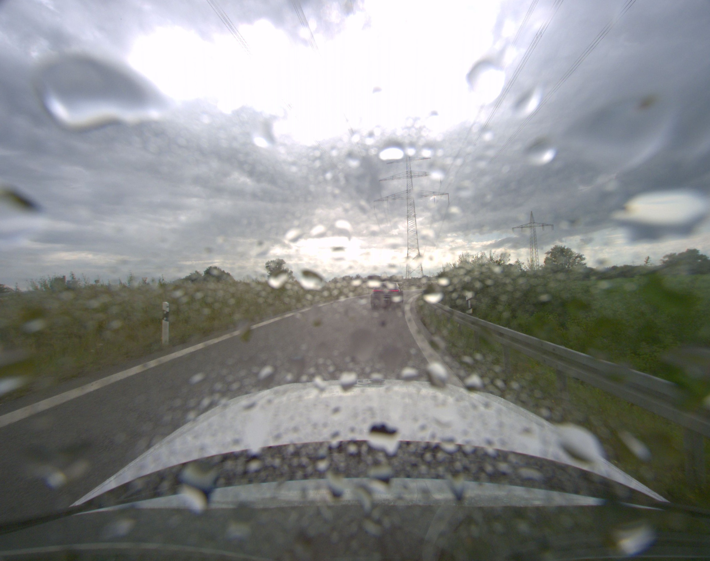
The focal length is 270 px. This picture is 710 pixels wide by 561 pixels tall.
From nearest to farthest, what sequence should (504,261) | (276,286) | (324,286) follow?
(504,261) → (276,286) → (324,286)

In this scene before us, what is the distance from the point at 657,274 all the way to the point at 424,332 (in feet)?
19.8

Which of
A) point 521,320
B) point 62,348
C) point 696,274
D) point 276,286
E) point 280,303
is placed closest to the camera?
point 696,274

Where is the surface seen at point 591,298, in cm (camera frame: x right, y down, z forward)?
(1013, 86, 1160)

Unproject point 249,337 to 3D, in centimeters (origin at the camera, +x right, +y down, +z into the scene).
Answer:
(-305, 159, 736)

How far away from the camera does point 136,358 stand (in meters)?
5.45

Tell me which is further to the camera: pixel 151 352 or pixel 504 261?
pixel 504 261

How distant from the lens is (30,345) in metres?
7.24

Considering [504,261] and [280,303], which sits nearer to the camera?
[504,261]

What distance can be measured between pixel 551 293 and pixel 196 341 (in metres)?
13.6

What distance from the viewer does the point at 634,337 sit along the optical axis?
7351 millimetres

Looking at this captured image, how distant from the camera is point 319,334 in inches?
296

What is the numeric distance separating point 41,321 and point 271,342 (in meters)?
7.56

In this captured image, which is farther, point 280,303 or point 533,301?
point 280,303

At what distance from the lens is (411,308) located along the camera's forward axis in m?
14.2

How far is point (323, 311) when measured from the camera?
13.3 metres

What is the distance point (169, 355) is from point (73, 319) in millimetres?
6624

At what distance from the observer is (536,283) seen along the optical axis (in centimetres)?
1278

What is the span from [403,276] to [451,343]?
26.3 ft

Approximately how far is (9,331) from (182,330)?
5172 millimetres

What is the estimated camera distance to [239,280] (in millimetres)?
28616

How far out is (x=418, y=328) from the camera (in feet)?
28.1

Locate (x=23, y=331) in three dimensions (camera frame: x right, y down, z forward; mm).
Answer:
(-9425, 1451, 7451)
